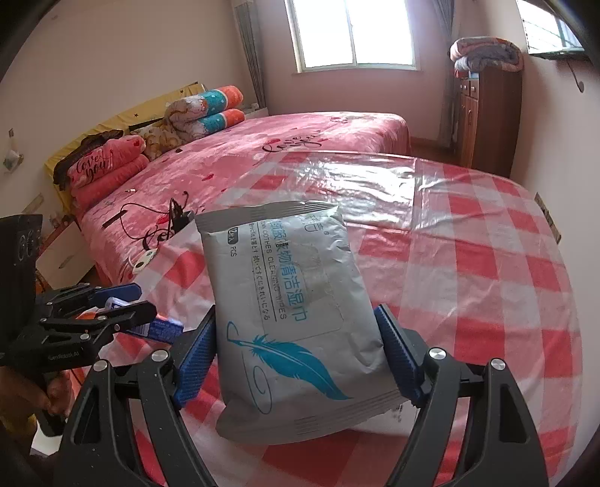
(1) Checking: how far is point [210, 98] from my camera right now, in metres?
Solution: 1.587 m.
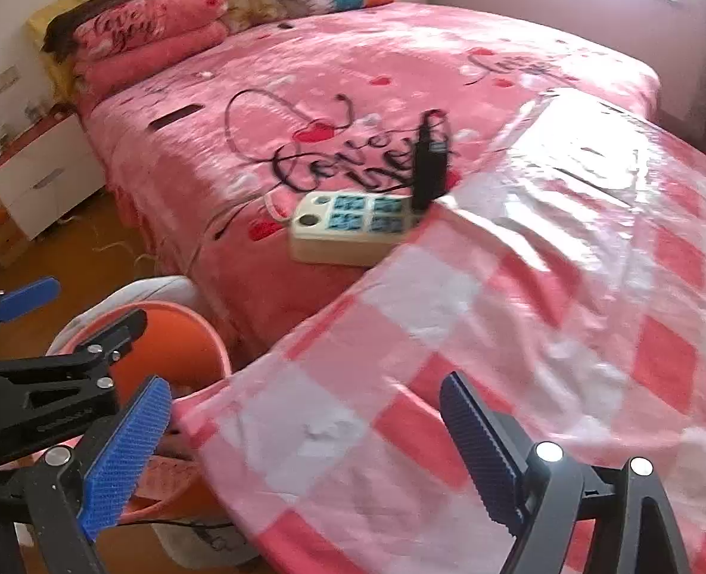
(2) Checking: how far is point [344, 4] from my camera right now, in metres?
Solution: 1.446 m.
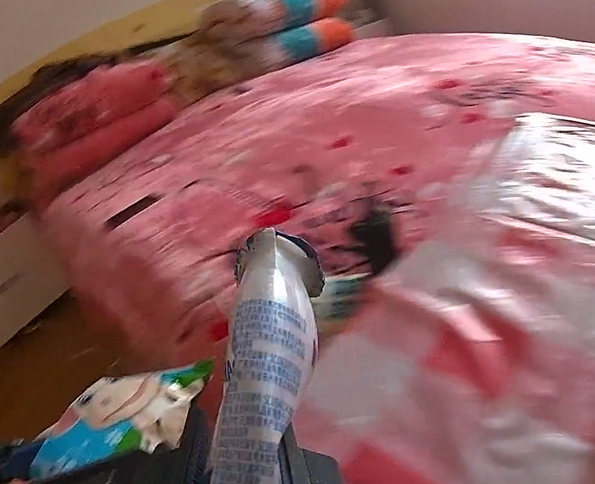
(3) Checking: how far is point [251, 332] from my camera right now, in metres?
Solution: 0.093 m.
